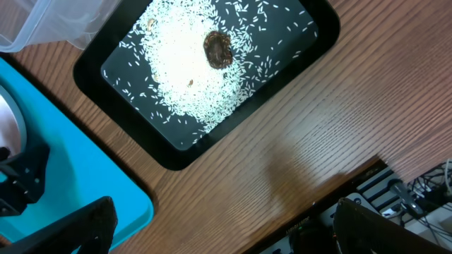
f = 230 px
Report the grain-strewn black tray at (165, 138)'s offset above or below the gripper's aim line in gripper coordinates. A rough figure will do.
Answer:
down 9 cm
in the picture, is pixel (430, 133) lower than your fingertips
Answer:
no
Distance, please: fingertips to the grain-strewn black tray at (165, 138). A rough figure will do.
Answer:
26 cm
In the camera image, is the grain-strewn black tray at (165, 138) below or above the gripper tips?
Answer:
above
